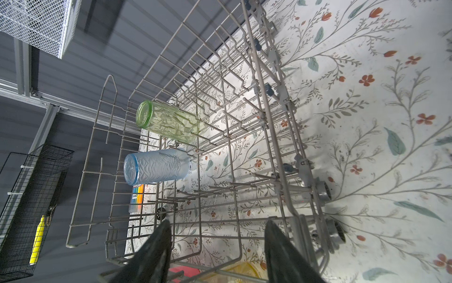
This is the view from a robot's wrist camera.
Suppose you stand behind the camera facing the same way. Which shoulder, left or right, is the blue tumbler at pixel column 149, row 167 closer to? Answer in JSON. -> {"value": "left"}
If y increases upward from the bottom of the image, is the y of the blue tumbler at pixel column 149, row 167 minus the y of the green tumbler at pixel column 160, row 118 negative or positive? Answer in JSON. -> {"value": "negative"}
